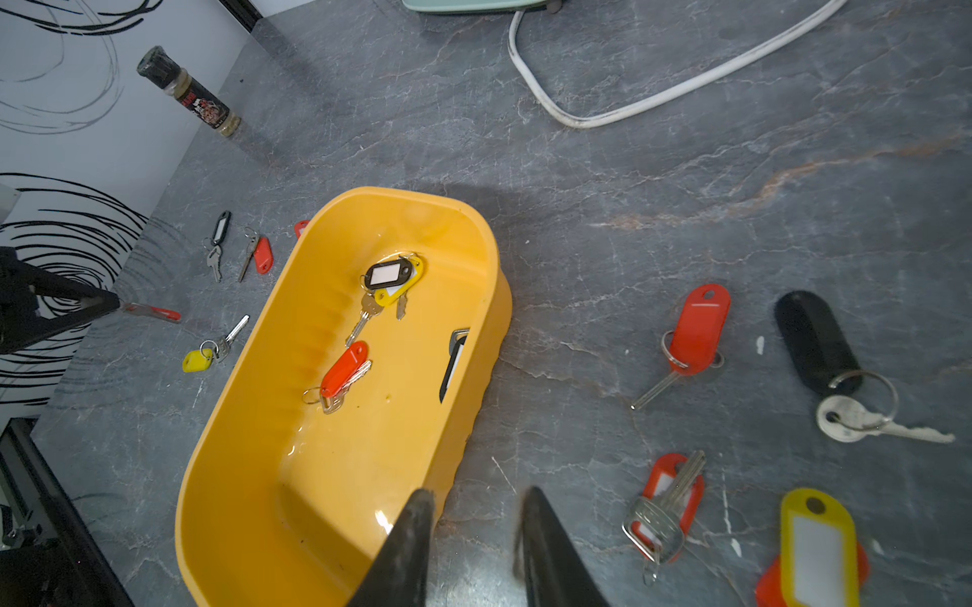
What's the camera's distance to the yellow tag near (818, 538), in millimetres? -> 139 mm.
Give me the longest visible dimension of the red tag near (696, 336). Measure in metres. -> Somewhere around 0.049 m.
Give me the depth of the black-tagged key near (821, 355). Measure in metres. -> I'd say 0.159 m.
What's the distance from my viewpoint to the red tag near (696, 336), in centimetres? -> The camera is 17.5 cm from the red tag near (696, 336).
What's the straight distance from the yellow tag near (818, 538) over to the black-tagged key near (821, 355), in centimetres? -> roughly 7.3 cm
